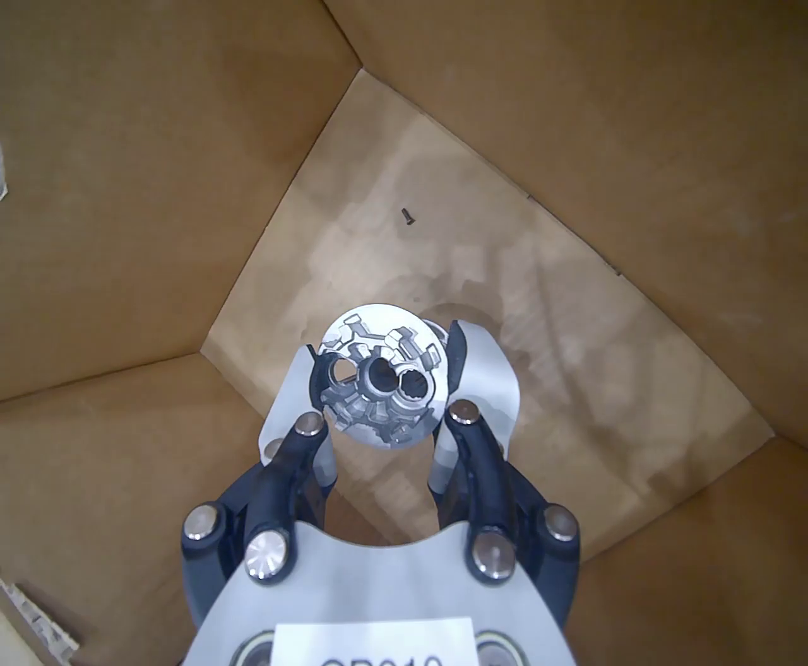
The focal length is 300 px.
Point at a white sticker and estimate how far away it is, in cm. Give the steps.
Pixel: (413, 641)
Endpoints: (273, 641), (475, 641)
Size in the image = 475 − 273 = 202 px
Physical size ≈ 3.3 cm
Distance from the camera = focal length × physical size ÷ size in the image = 300 × 3.3 ÷ 202 = 4.9 cm
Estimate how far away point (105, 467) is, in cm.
14.3
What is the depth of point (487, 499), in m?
0.067
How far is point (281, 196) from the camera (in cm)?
18.2
